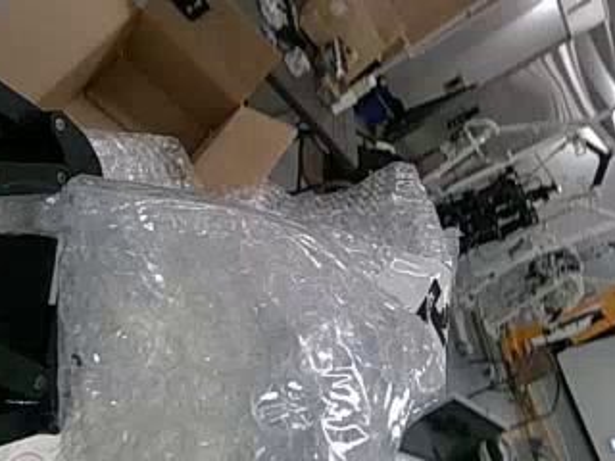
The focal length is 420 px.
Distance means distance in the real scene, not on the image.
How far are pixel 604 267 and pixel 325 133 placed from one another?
6.088 meters

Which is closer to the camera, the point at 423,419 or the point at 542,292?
the point at 423,419

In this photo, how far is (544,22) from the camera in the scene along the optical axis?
448.9 centimetres

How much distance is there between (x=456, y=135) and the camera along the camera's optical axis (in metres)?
3.561

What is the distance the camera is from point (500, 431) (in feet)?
3.580

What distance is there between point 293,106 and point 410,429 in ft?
3.420

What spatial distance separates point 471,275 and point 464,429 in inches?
161.52

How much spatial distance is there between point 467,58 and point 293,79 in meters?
4.309

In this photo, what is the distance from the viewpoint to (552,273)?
3854 mm

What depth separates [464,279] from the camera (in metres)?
4.857

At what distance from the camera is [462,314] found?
15.031 feet

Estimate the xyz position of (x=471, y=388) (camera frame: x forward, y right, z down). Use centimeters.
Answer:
(387.4, 151.7, 146.8)

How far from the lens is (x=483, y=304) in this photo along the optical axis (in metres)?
4.888

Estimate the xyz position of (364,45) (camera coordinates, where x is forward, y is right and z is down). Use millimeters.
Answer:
(1806, 245, -806)

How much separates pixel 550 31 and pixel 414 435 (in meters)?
4.969

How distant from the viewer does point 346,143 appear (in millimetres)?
1646

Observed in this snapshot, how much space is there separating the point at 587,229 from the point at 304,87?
502.8 cm

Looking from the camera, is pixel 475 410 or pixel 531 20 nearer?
pixel 475 410

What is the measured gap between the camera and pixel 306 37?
5.788 ft

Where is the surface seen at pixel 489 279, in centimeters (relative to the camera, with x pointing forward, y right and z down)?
(465.9, 201.2, 54.4)
